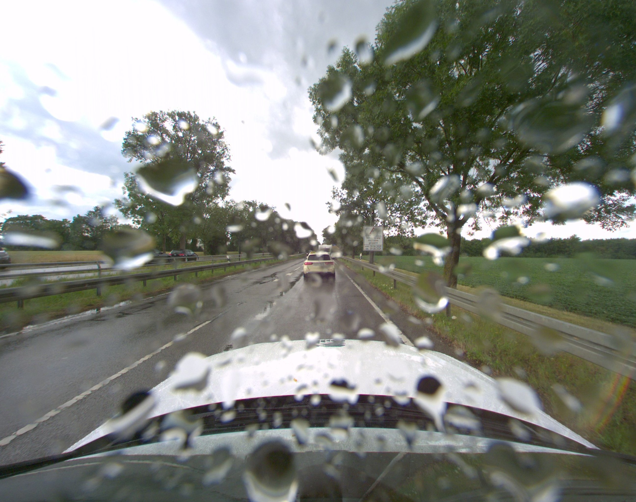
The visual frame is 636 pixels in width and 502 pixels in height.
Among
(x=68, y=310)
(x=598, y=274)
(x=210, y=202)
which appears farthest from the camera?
(x=210, y=202)

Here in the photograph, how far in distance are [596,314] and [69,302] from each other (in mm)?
19306

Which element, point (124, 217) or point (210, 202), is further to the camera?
point (210, 202)

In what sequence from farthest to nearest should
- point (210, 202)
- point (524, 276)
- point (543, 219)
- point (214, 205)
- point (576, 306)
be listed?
point (214, 205), point (210, 202), point (524, 276), point (543, 219), point (576, 306)

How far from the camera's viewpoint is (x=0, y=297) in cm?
525

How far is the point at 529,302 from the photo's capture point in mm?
12610

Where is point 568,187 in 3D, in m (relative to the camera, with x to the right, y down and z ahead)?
(6.99, -1.74, 6.76)

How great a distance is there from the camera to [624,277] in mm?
25299

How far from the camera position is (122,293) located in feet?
28.5

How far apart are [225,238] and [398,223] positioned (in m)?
43.6

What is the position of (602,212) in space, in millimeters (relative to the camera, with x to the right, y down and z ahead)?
(7083, -935, 6008)

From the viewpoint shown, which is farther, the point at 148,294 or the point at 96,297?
the point at 148,294

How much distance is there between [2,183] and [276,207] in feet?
135

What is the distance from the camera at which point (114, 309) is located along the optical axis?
6650 mm

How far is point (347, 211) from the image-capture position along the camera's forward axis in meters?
28.9

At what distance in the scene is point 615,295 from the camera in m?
14.0

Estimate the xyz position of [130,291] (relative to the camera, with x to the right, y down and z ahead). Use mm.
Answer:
(-7221, 1559, 8939)

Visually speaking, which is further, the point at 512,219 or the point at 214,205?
the point at 214,205

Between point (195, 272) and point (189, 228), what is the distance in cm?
3246

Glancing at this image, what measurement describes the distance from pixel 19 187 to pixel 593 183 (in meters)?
41.7

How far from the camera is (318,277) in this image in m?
13.3

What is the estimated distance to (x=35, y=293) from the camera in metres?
5.89

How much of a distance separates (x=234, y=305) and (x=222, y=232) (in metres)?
50.4
